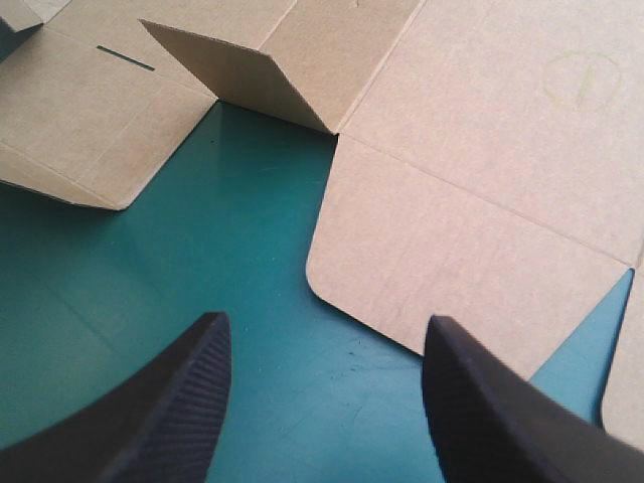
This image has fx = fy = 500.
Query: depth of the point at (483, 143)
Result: 29.0 cm
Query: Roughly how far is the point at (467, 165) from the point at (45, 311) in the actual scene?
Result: 25.2 cm
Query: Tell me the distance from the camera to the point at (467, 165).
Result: 28.5 cm
